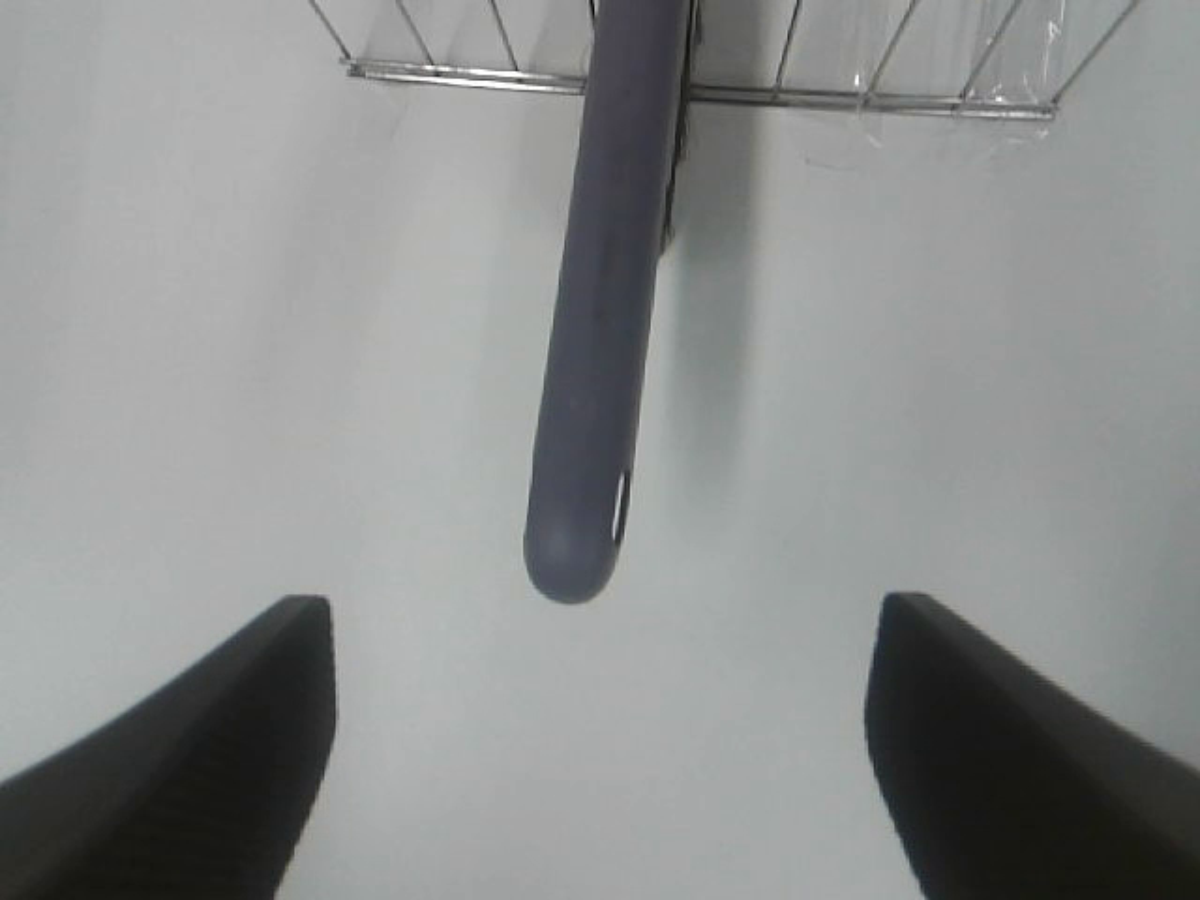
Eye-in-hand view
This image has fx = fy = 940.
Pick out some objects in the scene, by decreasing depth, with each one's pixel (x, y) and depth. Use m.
1. metal wire rack: [870, 92], 0.393 m
2. dark gray cylindrical tube: [593, 381], 0.260 m

